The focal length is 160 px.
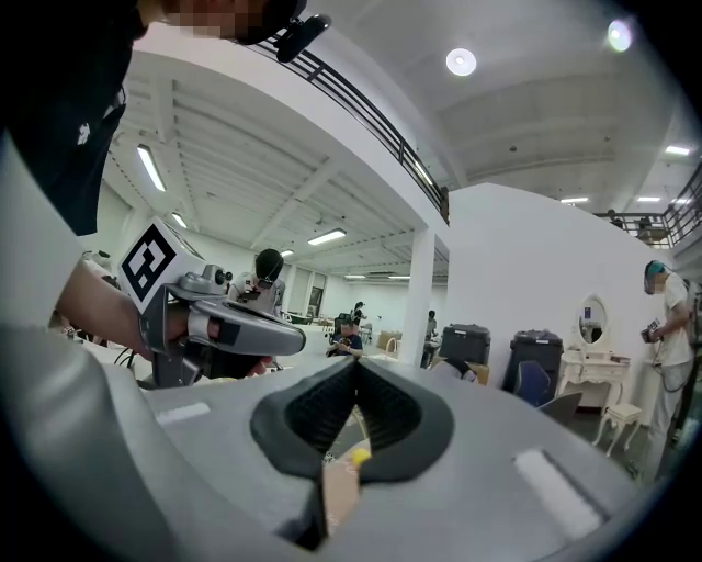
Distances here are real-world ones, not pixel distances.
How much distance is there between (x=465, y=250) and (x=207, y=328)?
3306mm

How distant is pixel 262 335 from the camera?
0.123 metres

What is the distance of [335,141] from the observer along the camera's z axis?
3.880ft

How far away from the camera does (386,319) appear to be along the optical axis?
5.904m

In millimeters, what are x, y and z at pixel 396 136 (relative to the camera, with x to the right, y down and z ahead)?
(646, -2217, 2145)

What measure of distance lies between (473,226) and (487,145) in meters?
3.868

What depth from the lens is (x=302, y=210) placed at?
276.9cm

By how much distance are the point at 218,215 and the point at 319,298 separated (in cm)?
411.3

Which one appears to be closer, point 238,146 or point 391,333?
point 238,146

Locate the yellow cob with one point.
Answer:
[359,451]

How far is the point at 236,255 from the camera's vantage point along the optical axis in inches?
192.11

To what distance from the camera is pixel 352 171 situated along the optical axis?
1521 millimetres

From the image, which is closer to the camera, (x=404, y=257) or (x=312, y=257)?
(x=404, y=257)

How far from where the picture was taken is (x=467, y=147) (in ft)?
12.751

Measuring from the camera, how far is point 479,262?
239.7cm

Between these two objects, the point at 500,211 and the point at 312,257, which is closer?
the point at 500,211

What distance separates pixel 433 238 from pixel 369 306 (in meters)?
4.220

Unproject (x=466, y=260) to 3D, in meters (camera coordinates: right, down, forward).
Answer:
(1.943, -0.255, 2.581)
